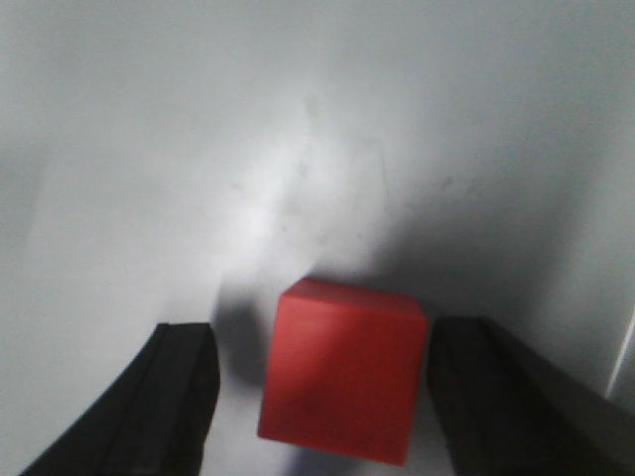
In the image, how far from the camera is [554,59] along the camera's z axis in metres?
0.139

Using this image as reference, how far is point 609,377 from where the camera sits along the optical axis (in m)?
0.139

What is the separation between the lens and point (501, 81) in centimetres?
14.1

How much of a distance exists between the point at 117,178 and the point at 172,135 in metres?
0.024

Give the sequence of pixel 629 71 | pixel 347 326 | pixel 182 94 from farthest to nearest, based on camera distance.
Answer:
pixel 182 94 > pixel 629 71 > pixel 347 326

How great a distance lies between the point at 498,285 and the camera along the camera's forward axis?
0.142 m

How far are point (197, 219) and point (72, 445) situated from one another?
0.304 feet

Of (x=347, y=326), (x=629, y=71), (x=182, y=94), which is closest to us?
(x=347, y=326)

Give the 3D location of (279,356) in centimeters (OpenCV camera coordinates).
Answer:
(-0.8, 3.0, 10.7)

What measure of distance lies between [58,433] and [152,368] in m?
0.100

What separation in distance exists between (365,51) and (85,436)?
0.120 metres

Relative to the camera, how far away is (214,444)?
157mm

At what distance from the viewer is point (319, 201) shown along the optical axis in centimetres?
15.0

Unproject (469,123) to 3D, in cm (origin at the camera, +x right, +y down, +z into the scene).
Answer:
(4.5, -2.8, 14.3)

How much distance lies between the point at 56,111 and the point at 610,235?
175 mm

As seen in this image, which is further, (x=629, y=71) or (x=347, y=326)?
(x=629, y=71)

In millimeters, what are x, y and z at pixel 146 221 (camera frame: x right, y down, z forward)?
(-56, 0, 164)

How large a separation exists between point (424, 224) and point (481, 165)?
2.4 centimetres

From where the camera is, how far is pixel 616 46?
13.7 centimetres

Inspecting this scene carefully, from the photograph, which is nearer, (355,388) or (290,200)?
(355,388)

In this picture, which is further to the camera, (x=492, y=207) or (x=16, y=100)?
(x=16, y=100)

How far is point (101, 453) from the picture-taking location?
2.90 inches

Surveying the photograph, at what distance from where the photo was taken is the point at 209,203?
160 millimetres
